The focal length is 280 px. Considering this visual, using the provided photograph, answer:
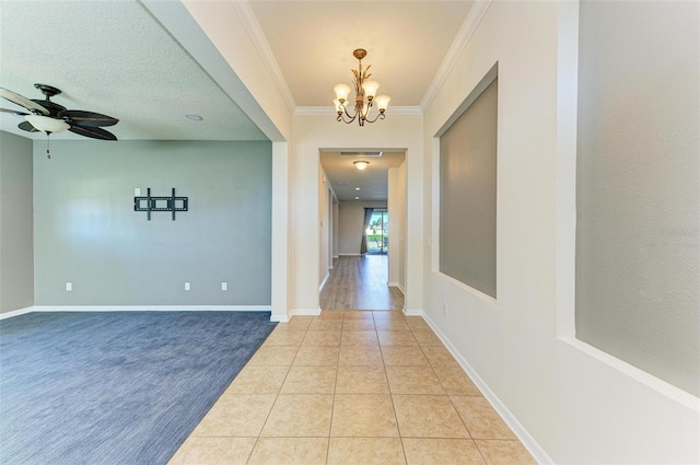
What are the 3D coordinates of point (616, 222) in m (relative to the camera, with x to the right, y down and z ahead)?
(1.11, -0.04, 1.18)

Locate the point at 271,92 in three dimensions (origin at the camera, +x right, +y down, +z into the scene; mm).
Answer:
(-831, -1487, 3025)

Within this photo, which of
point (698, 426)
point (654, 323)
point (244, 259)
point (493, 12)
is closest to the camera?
point (698, 426)

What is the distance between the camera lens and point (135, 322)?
393 centimetres

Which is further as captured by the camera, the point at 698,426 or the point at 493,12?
the point at 493,12

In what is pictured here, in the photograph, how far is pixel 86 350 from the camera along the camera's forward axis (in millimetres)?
2998

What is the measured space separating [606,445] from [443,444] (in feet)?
2.61

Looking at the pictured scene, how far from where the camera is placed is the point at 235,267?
178 inches

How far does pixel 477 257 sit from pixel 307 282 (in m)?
2.40

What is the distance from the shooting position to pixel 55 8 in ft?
6.23

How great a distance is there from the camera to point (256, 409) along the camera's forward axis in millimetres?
1966

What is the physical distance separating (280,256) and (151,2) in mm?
2816

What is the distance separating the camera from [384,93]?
3518mm

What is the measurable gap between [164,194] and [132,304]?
1821mm

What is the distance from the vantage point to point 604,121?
4.03ft

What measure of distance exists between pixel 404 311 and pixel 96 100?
4.62m

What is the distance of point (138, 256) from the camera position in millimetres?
4539

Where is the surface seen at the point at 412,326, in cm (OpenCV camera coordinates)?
(80, 120, 364)

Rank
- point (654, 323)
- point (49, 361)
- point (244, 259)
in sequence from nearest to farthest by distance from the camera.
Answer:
point (654, 323), point (49, 361), point (244, 259)

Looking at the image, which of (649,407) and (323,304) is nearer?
(649,407)

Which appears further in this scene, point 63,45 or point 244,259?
point 244,259

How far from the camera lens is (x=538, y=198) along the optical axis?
1.53 metres

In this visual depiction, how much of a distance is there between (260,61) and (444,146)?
7.12 ft
